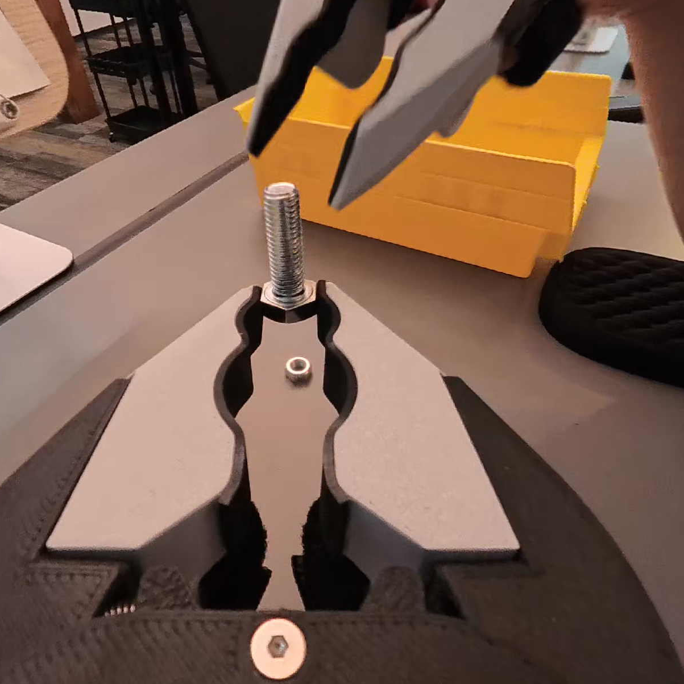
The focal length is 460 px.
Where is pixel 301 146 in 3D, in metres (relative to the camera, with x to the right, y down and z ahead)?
(-0.038, -0.170, 0.391)

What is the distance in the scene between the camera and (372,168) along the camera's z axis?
0.15 metres

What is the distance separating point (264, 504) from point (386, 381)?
178 millimetres

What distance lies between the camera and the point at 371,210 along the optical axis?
40.9cm

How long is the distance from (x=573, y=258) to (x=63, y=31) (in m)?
3.12

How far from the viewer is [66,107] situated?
2532 millimetres

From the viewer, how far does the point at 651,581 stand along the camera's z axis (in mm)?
232

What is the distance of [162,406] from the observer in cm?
8.5

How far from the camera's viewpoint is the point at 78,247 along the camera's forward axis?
0.42m

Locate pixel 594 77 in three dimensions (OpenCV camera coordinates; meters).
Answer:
(0.230, -0.247, 0.448)

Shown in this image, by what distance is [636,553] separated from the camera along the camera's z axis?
24.0 centimetres

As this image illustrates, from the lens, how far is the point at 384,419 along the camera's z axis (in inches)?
3.41

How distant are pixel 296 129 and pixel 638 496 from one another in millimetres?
346

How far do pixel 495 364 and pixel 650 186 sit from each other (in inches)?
13.15

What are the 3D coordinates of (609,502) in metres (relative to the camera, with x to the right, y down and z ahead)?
(0.136, 0.083, 0.258)

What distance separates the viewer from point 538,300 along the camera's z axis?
376 millimetres
